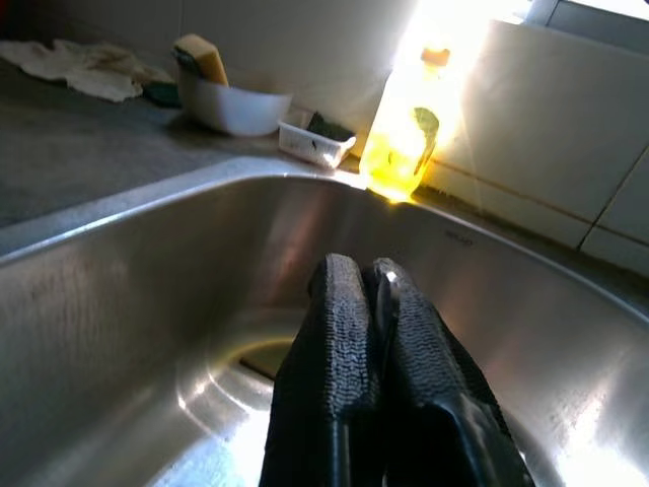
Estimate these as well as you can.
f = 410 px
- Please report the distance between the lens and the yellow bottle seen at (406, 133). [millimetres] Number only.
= 407
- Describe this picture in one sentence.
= A dark gripper reaches into an empty metal sink, with a sunlit bottle, a white bowl, a small white tray and a crumpled cloth around the sink's edge.
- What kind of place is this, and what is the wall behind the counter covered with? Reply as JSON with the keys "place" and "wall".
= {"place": "sink area with a counter", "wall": "light-coloured tiles"}
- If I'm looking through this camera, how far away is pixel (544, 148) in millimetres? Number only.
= 417
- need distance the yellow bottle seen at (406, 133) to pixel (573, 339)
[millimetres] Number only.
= 249
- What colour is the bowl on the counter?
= The bowl is white.
